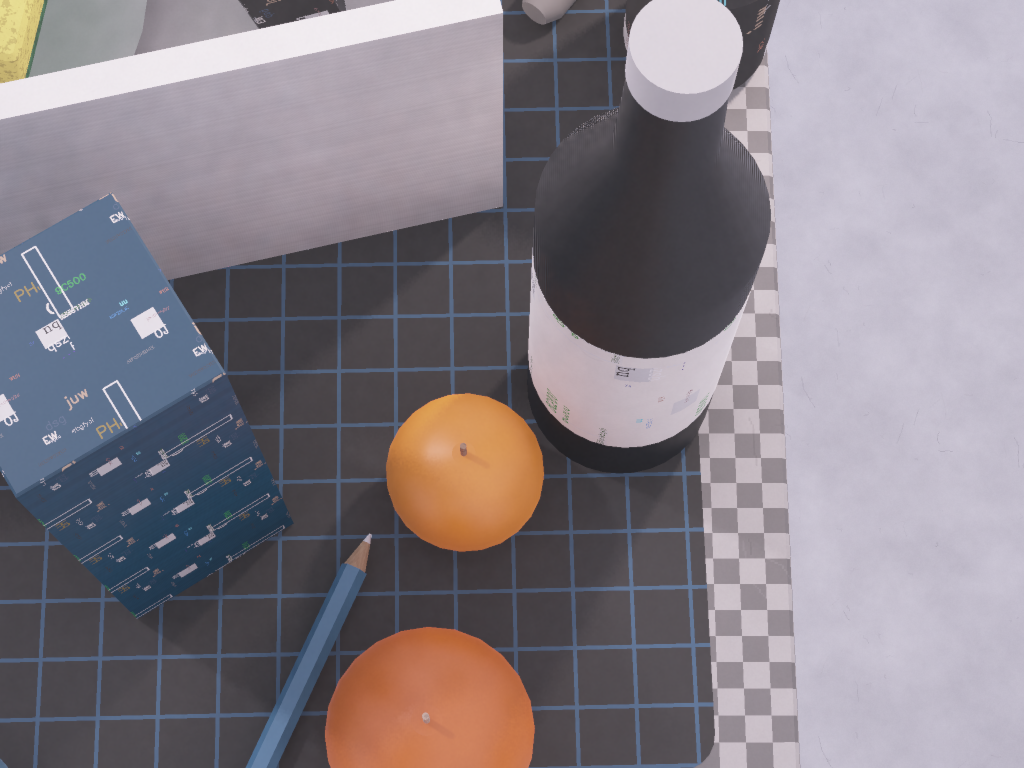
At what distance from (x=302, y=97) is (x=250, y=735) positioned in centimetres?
25.1

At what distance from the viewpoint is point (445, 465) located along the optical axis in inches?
28.30

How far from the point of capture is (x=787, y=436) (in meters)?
1.564

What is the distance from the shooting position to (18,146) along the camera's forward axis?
657mm

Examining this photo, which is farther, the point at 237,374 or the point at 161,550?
the point at 237,374

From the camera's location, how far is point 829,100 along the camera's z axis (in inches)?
65.16

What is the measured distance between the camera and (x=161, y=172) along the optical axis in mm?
703

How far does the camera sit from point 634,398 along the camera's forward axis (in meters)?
0.676

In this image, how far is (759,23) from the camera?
2.531 ft

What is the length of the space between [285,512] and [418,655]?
0.094 meters

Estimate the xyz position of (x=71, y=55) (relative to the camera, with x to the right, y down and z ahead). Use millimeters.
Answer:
(-189, -141, 816)

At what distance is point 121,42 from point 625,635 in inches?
12.87

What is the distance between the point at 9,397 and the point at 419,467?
0.189 m

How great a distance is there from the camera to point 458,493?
71.8cm

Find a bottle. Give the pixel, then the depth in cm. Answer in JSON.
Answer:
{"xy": [645, 249], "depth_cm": 57.5}

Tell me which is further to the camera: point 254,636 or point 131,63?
point 254,636

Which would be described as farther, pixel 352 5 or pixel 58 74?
pixel 352 5

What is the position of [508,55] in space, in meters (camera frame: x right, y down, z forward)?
(-0.002, -0.144, 0.833)
